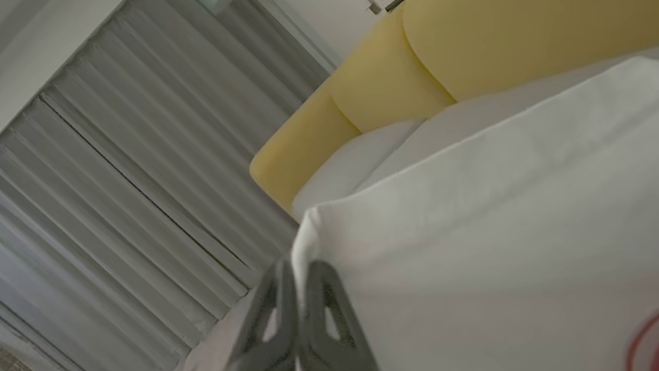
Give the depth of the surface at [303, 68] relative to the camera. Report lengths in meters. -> 3.63 meters
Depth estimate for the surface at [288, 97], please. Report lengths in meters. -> 3.62 meters
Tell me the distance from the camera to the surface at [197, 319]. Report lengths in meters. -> 3.53 meters
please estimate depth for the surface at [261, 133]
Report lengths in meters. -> 3.59 meters
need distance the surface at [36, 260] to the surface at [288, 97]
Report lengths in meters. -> 2.15 meters
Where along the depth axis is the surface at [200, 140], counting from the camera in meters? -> 3.52 meters
